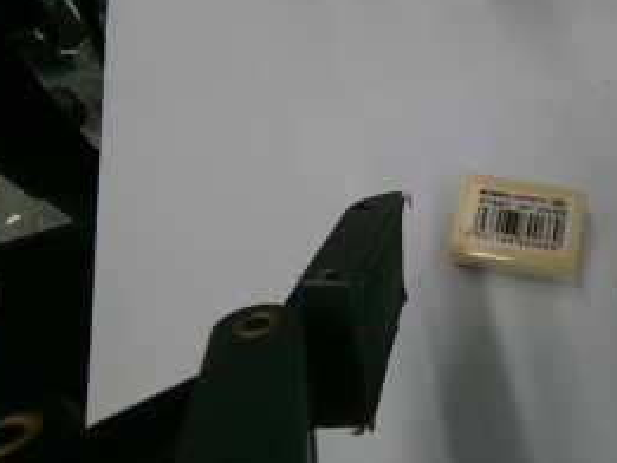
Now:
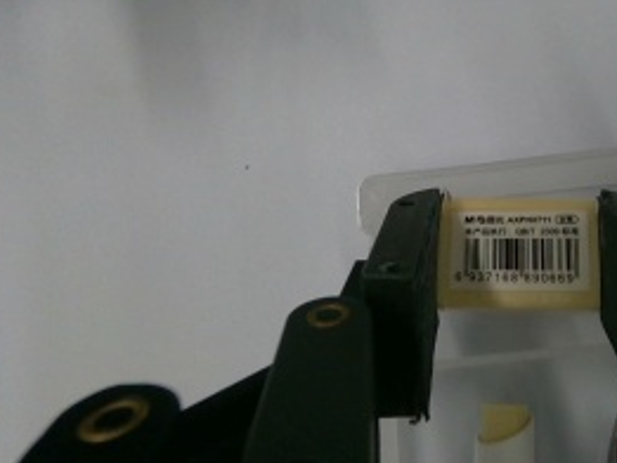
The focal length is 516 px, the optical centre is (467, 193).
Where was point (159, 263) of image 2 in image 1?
[538, 153]
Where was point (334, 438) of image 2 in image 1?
on the gripper
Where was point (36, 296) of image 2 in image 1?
[426, 172]
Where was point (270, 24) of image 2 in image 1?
out of view
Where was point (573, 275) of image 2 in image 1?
moved
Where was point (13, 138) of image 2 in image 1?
[383, 41]
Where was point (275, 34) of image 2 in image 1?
out of view
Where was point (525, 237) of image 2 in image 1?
moved
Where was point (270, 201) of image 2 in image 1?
out of view
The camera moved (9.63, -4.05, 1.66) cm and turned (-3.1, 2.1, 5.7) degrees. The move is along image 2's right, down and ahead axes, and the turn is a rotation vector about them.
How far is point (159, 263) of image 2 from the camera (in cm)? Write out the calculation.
Match in image 1: (538, 153)
Lens distortion: small
Without the rotation = (538, 153) rotated by (3.1, -2.1, -5.7) degrees = (513, 119)
Disparity in x = 513 − 159 = 354 px
Pixels from centre = 513 − 467 = 46 px
Depth = (focal length × move right − pixels from centre × move ahead) ÷ disparity = (516 × 9.63 − 46 × 1.66) ÷ 354 = (4969.08 − 76.36) ÷ 354 = 4892.72 ÷ 354 = 13.8 cm
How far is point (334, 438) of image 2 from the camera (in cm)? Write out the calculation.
Match in image 1: it moves with the camera, so can't triangulate
Estimated depth ≈ 4.8 cm
